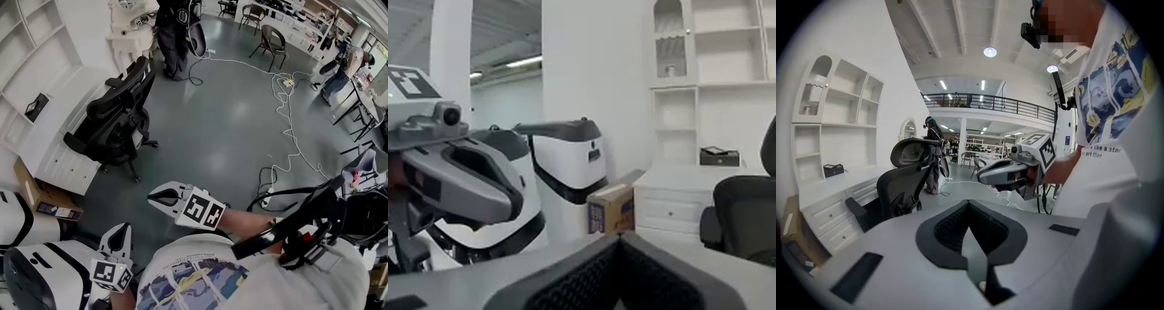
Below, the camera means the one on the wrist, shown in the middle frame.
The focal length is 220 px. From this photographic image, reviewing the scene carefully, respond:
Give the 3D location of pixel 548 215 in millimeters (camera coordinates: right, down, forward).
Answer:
(-216, 382, 1403)

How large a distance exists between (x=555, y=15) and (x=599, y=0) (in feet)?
1.627

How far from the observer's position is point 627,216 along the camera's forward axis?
1.212 meters

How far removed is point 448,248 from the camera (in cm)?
76.7

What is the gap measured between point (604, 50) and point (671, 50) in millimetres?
618

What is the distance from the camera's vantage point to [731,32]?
3.247 feet

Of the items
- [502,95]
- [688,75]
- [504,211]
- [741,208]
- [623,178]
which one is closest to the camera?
[504,211]

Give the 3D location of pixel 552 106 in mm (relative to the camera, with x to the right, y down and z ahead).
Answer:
(-282, -456, 2058)

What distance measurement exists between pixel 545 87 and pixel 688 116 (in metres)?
1.372

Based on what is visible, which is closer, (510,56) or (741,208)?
(741,208)

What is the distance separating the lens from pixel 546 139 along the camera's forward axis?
132.3 centimetres

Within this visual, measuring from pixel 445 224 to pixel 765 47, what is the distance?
5.537ft

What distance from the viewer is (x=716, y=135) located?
1270mm

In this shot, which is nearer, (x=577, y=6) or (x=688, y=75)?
(x=688, y=75)

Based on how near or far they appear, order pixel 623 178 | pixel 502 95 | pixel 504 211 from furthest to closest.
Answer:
pixel 502 95
pixel 623 178
pixel 504 211

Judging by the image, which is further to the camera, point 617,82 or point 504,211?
point 617,82

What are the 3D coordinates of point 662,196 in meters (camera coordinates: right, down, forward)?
(0.381, 0.208, 1.013)

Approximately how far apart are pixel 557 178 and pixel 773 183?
3.698ft

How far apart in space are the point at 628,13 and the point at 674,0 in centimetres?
44.3

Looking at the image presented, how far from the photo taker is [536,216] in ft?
3.501

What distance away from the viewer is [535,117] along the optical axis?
483.4 cm

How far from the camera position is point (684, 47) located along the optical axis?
111.3 cm

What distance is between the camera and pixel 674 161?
4.646 ft
